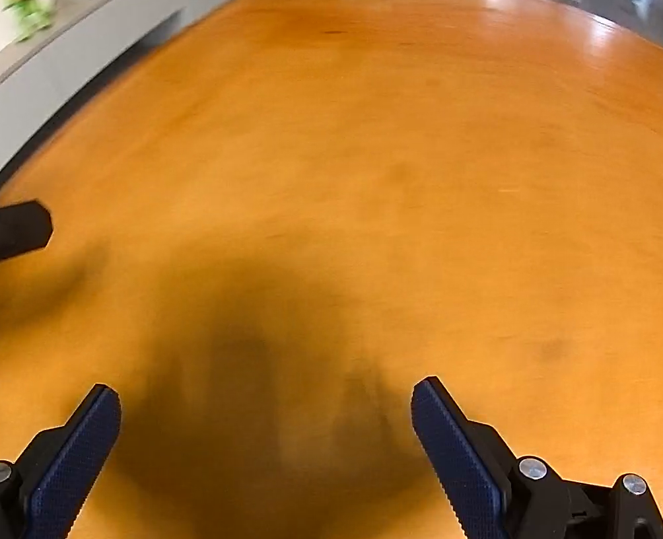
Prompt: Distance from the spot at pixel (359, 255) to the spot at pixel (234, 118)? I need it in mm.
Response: 140 mm

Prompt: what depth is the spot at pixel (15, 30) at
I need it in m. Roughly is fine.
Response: 0.80 m

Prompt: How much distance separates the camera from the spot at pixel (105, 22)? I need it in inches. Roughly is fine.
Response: 35 in

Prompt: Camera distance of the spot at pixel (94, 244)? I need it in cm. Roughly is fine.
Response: 20 cm

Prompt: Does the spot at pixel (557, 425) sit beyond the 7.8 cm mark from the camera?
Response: yes

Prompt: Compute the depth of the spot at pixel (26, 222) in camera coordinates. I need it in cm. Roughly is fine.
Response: 11 cm

